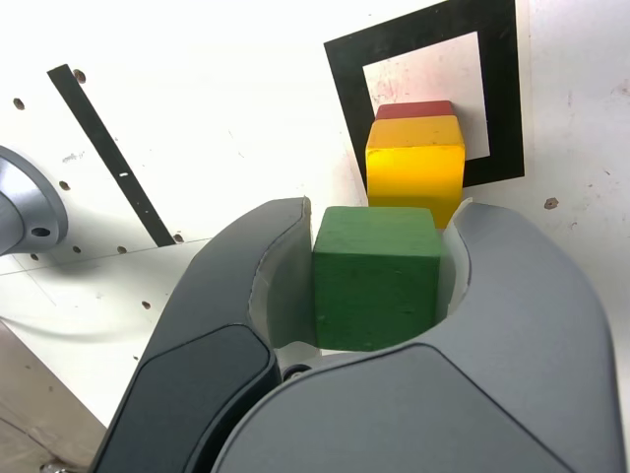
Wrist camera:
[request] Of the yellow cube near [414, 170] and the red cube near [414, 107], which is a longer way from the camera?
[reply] The red cube
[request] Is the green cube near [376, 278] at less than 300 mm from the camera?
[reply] Yes
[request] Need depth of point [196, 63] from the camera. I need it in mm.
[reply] 238 mm
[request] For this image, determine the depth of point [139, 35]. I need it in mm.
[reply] 236 mm
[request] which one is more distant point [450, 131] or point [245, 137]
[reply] Point [245, 137]
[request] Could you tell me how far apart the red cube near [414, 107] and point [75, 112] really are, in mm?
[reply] 238 mm
